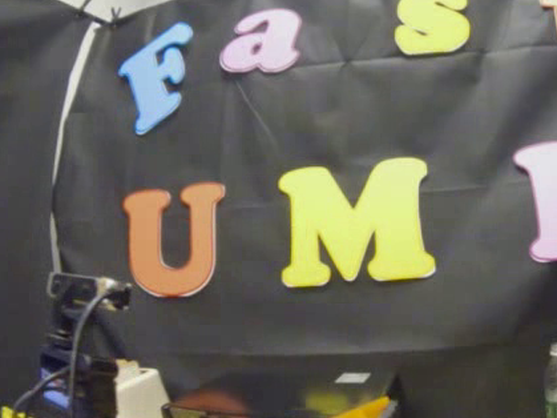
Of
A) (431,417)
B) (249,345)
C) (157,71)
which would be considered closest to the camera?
(431,417)

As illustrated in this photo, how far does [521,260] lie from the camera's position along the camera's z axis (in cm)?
78.1

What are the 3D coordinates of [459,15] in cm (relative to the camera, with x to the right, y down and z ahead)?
(41.6, -60.2, 96.6)

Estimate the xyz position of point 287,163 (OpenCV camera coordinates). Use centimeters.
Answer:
(1.9, -12.3, 104.4)

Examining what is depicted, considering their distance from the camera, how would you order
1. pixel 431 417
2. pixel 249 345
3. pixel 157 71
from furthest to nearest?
pixel 157 71
pixel 249 345
pixel 431 417

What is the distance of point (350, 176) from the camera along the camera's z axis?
98.3 centimetres

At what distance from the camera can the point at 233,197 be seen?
1.070m

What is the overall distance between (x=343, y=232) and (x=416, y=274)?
0.199m

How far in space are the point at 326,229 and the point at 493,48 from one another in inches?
26.09

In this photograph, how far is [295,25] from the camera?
3.665 feet

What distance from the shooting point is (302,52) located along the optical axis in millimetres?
1095

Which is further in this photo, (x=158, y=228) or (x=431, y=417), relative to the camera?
(x=158, y=228)

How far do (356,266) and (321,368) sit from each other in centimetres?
27.1

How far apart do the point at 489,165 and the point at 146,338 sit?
3.182 ft

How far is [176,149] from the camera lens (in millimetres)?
1136

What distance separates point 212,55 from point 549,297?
1.152 meters

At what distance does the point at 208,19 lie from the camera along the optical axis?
47.60 inches

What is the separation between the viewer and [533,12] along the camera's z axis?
0.896 meters

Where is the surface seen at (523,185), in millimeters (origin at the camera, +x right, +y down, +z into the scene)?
(529, -65, 816)

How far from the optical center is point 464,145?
0.897 metres

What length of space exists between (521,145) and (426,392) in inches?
26.50

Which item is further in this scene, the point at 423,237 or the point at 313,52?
the point at 313,52

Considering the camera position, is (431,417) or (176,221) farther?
(176,221)
